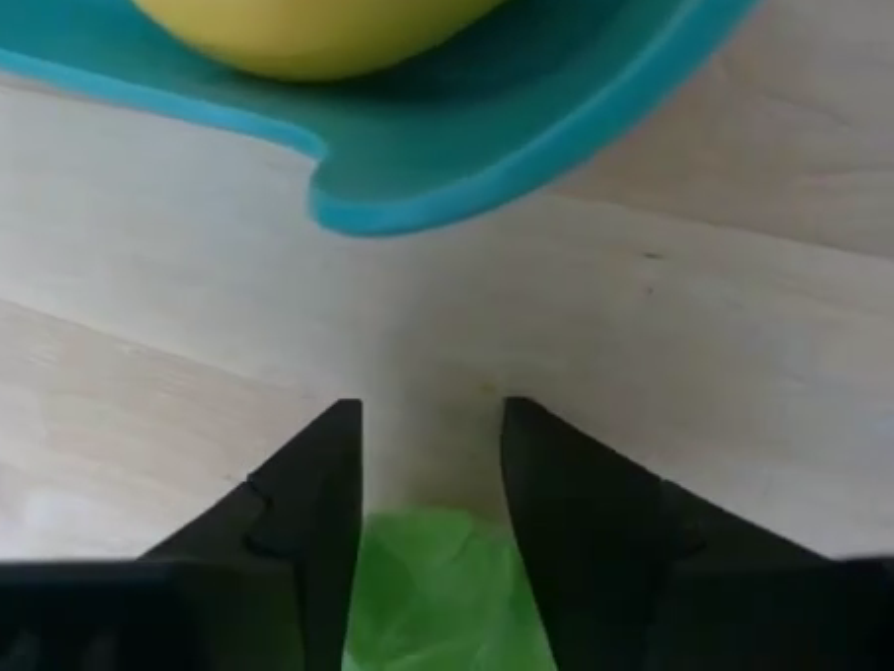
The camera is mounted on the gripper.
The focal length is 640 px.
> how far should the hand go to the side and up or down to be in front of the lemon at (x=304, y=20)
Measure in centimetres. Leave out the unit. Count right and up as positive.
[-1.7, 6.1]
